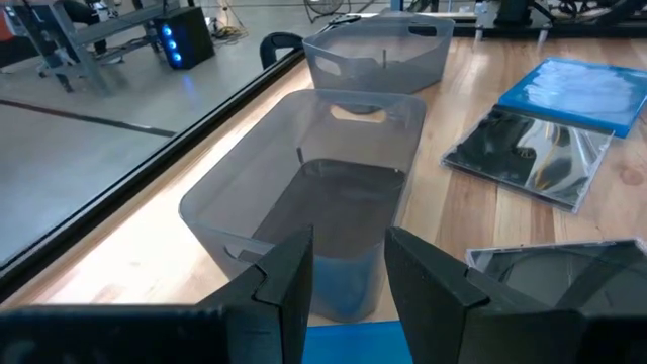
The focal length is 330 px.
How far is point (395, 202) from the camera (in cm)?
30.1
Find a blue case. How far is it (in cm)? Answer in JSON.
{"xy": [582, 92], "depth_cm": 40.6}
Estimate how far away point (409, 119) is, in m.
0.298
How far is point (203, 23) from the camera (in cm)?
305.6
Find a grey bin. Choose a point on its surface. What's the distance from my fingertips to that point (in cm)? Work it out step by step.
Where the fingertips would meet: pixel (356, 242), depth ≈ 11.0 cm
Grey bin: pixel (394, 69), depth ≈ 43.8 cm
Forward = object depth - fingertip depth = 43.8 - 11.0 = 32.8 cm
Right of the fingertips ≈ 8.2 cm
Down from the fingertips ≈ -17.5 cm
Straight-line distance = √(forward² + right² + down²) = √(32.8² + 8.2² + (-17.5)²) = 38.1 cm
